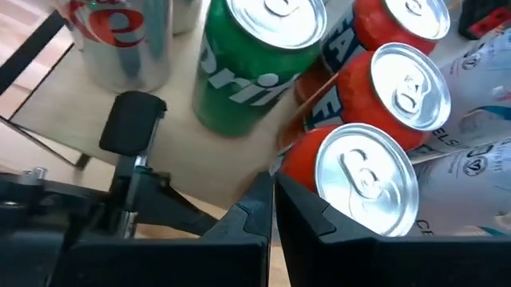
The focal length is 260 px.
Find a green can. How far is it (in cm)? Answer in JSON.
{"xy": [263, 33], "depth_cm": 12.1}
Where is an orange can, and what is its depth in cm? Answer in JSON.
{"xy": [378, 22], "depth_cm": 16.2}
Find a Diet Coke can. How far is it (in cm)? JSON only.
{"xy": [120, 28], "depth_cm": 13.9}
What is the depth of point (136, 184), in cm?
15.7
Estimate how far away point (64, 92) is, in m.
0.20
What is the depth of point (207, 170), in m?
0.21
